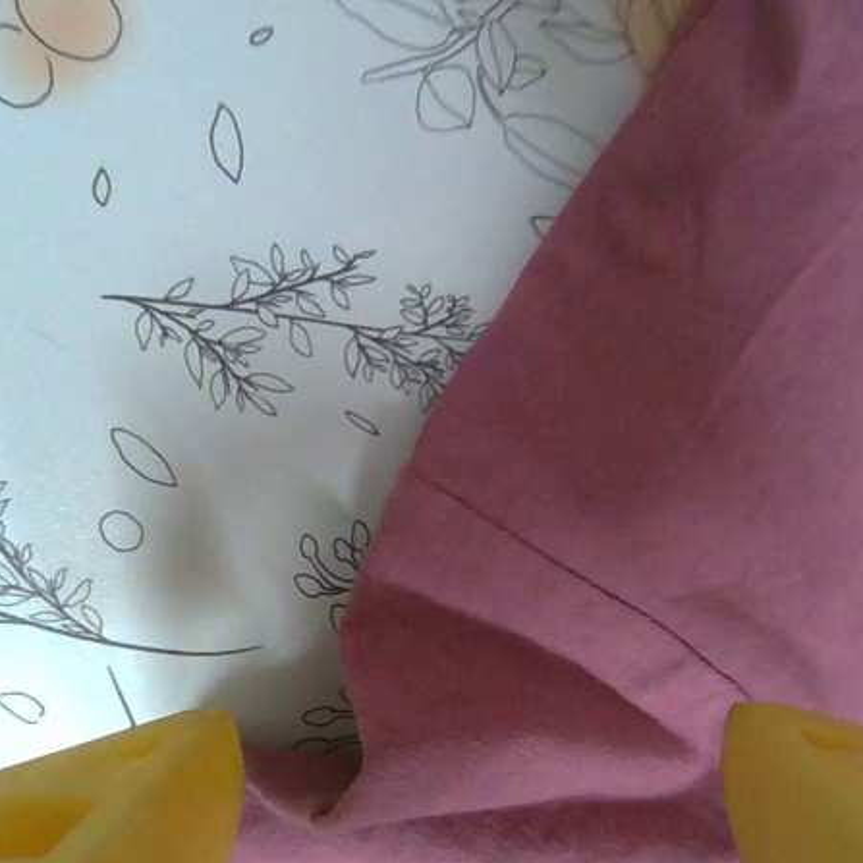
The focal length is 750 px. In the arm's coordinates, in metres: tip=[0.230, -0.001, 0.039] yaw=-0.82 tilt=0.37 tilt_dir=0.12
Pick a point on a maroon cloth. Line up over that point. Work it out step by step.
Maroon cloth: at (751, 452)
Spot straight below the gripper: (446, 664)
Error right in the image ~ 0.053 m
Error up in the image ~ 0.029 m
Image right, in the arm's axes = (cos(yaw), sin(yaw)) = (cos(-0.82), sin(-0.82)) = (0.682, -0.731)
Image up, in the arm's axes = (-sin(yaw), cos(yaw)) = (0.731, 0.682)
Move = error right * image right + error up * image up = 0.053 * (0.682, -0.731) + 0.029 * (0.731, 0.682) = (0.057, -0.019) m
Goal = tip + move = (0.230, -0.001) + (0.057, -0.019) = (0.287, -0.020) m
Length of the move = sqrt(0.057**2 + (-0.019)**2) = 0.060 m
Already lined up (within 0.02 m)? 0.060 >= 0.02, so no
